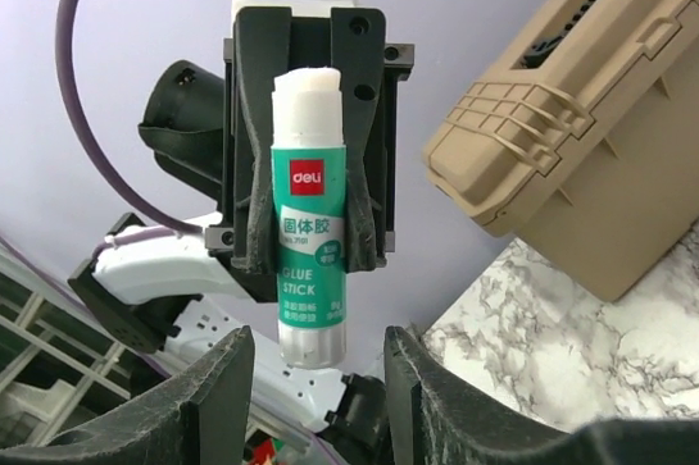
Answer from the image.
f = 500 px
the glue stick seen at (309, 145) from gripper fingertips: 2.3 in
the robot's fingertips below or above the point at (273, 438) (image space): above
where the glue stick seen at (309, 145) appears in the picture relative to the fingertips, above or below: above
